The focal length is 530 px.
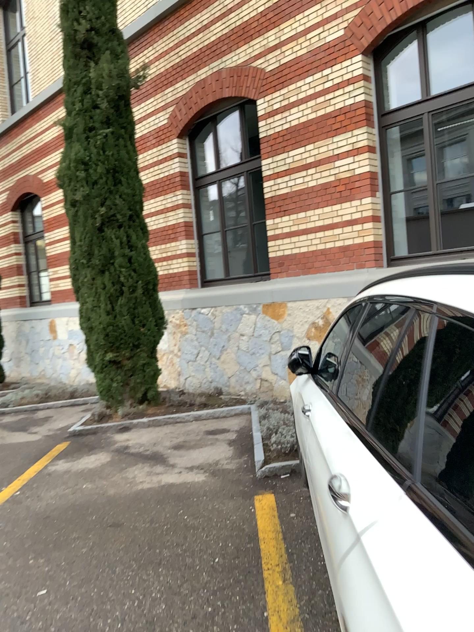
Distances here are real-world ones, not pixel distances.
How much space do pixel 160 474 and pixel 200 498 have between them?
78cm

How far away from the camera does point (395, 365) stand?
54.2 inches

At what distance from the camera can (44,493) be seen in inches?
175

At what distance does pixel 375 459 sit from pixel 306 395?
1.21 meters

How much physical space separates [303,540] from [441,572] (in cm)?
255

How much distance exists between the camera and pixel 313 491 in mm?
1908

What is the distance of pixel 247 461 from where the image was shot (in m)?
4.77

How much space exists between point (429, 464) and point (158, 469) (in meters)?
4.05

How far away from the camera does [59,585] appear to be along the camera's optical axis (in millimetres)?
2910

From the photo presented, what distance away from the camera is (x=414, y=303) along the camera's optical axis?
1372 mm

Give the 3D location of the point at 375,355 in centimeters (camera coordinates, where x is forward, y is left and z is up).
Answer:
(169, -45, -15)

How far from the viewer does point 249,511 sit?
3633 millimetres

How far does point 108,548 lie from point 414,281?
267 centimetres

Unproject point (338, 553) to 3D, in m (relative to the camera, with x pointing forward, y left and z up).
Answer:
(1.44, -0.28, -0.67)

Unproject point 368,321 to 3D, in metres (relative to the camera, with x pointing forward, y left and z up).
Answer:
(1.88, -0.47, -0.04)

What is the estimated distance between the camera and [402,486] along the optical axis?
1113mm

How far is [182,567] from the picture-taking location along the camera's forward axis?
116 inches
